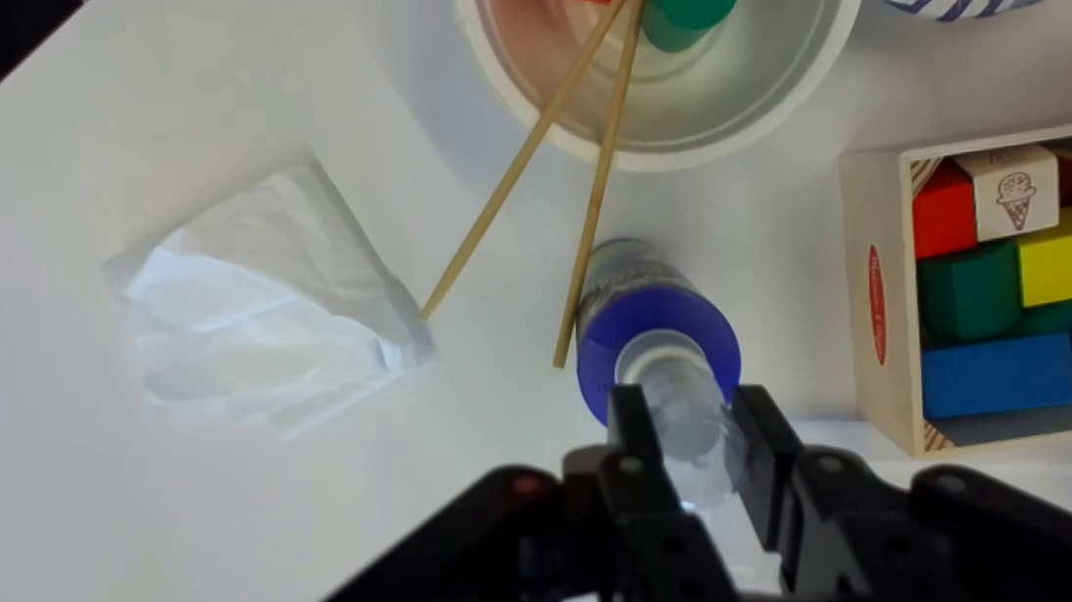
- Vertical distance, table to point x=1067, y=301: 41 millimetres.
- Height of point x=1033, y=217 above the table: 52 millimetres.
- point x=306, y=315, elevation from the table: 18 millimetres.
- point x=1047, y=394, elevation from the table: 63 millimetres.
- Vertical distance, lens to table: 353 millimetres.
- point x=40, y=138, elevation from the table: 0 millimetres.
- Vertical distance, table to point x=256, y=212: 23 millimetres.
